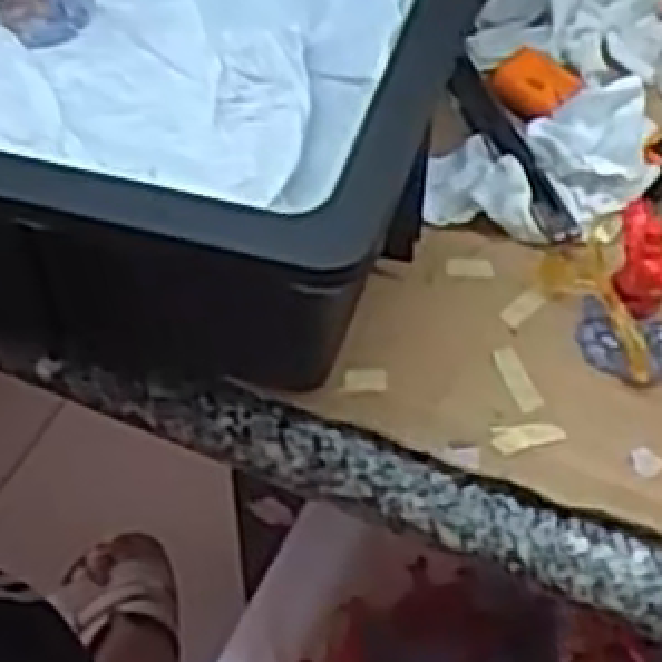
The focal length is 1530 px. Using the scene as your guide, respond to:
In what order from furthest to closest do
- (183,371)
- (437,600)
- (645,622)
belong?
1. (437,600)
2. (183,371)
3. (645,622)

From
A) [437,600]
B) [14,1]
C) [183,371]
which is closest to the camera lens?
[183,371]

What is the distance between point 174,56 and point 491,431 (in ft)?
0.671

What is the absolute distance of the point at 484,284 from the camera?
530 millimetres

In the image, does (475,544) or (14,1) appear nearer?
(475,544)

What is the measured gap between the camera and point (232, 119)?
57.5 centimetres

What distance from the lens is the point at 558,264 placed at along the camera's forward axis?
53.2 cm

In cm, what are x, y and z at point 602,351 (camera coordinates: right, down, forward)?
(9.1, 0.7, 50.7)

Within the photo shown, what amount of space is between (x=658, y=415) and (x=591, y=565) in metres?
0.056

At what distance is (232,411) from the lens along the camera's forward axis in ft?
1.684

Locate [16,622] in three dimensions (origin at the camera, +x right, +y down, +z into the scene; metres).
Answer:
(-0.196, 0.183, 0.961)

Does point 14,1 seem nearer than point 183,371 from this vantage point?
No

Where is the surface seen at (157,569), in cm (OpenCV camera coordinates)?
(-13.2, 18.2, 116.8)

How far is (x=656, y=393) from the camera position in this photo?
49.8cm

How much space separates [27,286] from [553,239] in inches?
7.19

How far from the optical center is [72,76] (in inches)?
23.61

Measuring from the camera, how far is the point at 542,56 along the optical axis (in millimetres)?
600

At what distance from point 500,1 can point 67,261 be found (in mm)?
260

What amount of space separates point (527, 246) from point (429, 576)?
10.03 inches

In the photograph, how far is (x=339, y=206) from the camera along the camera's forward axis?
42.2 centimetres

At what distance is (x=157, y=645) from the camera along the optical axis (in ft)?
3.617

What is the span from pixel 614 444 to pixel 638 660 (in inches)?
7.78
